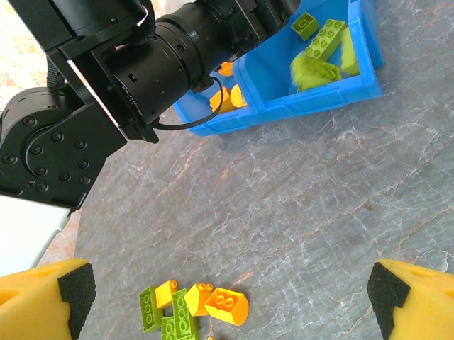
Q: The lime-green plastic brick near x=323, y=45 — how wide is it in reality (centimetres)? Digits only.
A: 3.4
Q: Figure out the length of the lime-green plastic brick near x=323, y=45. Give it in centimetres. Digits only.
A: 6.1
